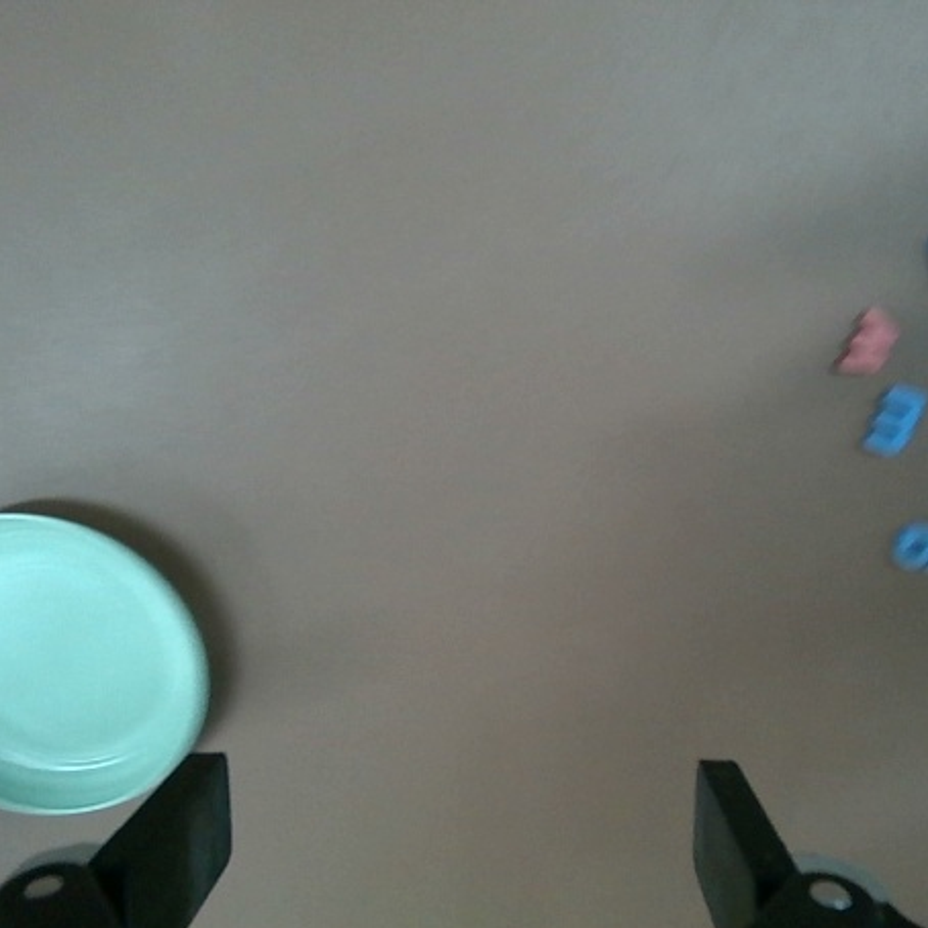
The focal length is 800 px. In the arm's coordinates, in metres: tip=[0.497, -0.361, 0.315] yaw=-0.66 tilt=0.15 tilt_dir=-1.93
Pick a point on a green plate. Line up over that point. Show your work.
Green plate: at (31, 665)
Going straight down, the gripper lands at: (471, 479)
Gap right in the picture ~ -0.278 m
Gap up in the picture ~ -0.110 m
Picture right, in the arm's axes = (cos(yaw), sin(yaw)) = (cos(-0.66), sin(-0.66)) = (0.790, -0.613)
Picture up, in the arm's axes = (-sin(yaw), cos(yaw)) = (0.613, 0.790)
Move = gap right * picture right + gap up * picture up = -0.278 * (0.790, -0.613) + (-0.110) * (0.613, 0.790) = (-0.287, 0.084) m
Goal = tip + move = (0.497, -0.361) + (-0.287, 0.084) = (0.210, -0.277) m
Distance to move = sqrt((-0.287)**2 + 0.084**2) = 0.299 m
Lined up before moving (within 0.02 m)? 0.299 >= 0.02, so no
